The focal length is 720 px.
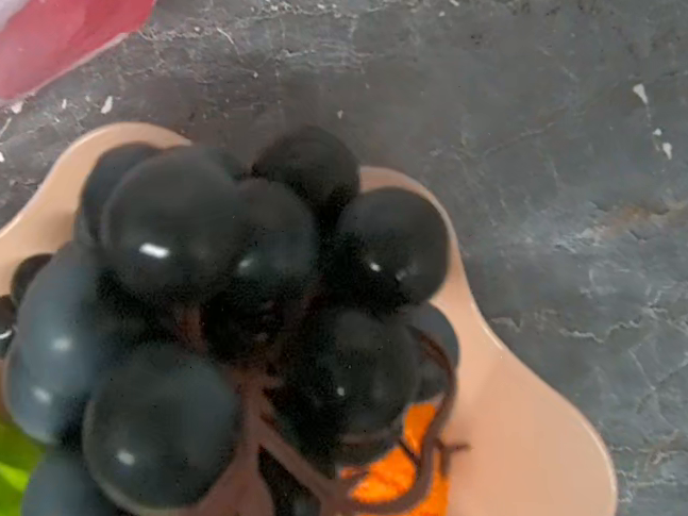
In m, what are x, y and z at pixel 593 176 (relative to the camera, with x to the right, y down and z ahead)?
(0.102, -0.034, 0.311)

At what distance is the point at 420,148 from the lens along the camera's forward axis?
0.299m

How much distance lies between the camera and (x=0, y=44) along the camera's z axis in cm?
19.1

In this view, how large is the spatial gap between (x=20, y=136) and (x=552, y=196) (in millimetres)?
220

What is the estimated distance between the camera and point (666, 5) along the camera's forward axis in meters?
0.317

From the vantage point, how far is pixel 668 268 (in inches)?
12.43

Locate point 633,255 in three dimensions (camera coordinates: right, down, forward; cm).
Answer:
(11.6, -0.3, 31.3)

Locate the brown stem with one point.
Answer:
(251, 454)

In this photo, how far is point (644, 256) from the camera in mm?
314

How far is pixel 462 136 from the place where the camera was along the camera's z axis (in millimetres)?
302

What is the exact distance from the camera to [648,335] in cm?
31.4

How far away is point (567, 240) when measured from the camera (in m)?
0.309
